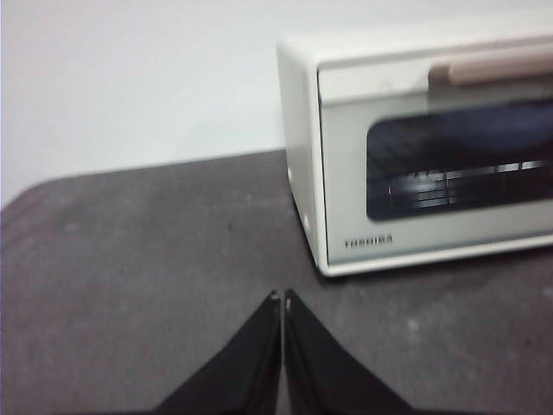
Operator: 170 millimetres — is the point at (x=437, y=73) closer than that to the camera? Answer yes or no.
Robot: no
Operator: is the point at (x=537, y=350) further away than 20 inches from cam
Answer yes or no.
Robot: no
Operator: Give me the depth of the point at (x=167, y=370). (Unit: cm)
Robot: Around 29.1 centimetres.
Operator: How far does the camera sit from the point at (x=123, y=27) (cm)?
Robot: The camera is 59.1 centimetres from the point at (x=123, y=27).
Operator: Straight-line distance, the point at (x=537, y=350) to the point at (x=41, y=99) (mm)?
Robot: roughly 713 millimetres
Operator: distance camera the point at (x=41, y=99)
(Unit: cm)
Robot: 62.4 centimetres from the camera.
